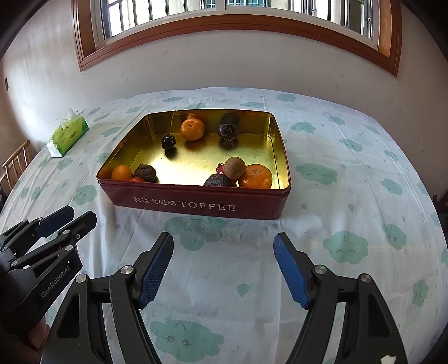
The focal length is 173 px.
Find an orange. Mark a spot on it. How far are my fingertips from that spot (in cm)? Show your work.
Where the fingertips would meet: pixel (224, 237), depth ≈ 12.9 cm
Orange: pixel (192, 128), depth ≈ 27.2 cm
Forward = object depth − fingertip depth = 27.2 − 12.9 = 14.3 cm
Right of the fingertips ≈ -5.3 cm
Down from the fingertips ≈ -13.8 cm
Total distance = √(forward² + right² + down²) = √(14.3² + (-5.3)² + (-13.8)²) = 20.6 cm
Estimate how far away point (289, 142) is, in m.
0.287
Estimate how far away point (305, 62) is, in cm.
45.1
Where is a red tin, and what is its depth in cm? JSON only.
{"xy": [195, 206], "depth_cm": 18.4}
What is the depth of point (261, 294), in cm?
13.8
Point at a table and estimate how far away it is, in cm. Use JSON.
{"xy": [349, 156], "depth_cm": 26.5}
